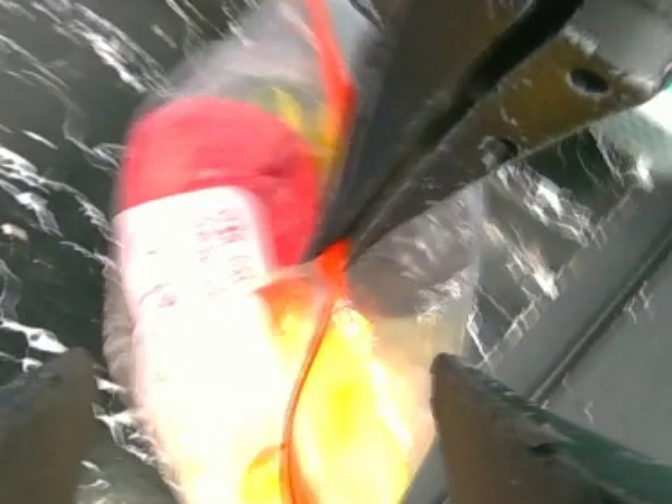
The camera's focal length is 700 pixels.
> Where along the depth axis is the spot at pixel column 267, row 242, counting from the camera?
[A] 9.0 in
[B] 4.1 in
[A] 9.0 in
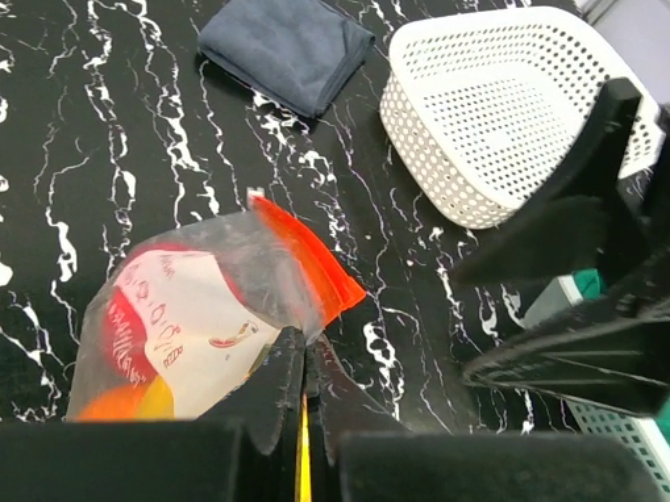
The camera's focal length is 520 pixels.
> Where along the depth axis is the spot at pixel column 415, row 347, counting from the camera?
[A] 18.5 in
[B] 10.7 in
[A] 18.5 in
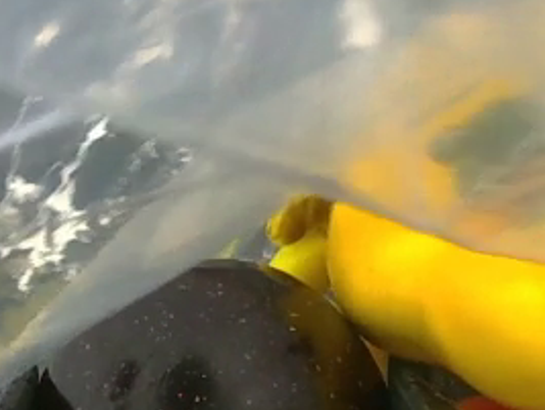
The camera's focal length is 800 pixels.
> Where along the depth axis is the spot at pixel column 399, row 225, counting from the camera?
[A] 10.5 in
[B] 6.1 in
[B] 6.1 in
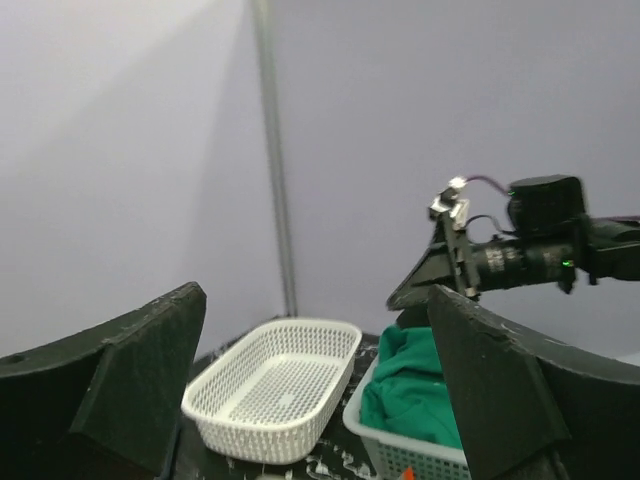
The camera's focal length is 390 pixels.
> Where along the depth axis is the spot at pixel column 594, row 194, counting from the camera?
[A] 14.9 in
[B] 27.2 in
[B] 27.2 in
